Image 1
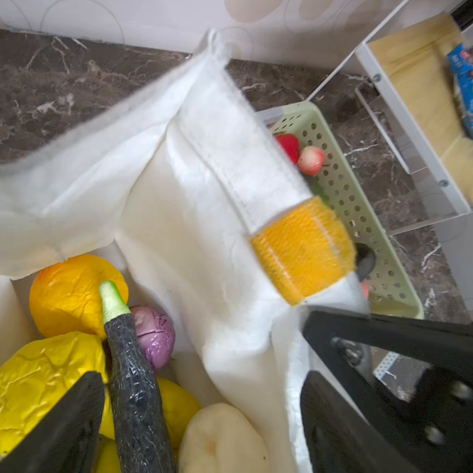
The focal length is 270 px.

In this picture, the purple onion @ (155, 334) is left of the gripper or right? Left
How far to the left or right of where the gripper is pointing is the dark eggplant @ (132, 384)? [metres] Left by 0.047 m
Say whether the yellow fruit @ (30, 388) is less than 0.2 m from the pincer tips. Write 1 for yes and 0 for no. 1
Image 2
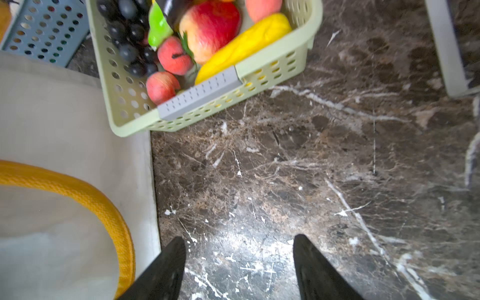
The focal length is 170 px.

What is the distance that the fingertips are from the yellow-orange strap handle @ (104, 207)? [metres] 0.147 m
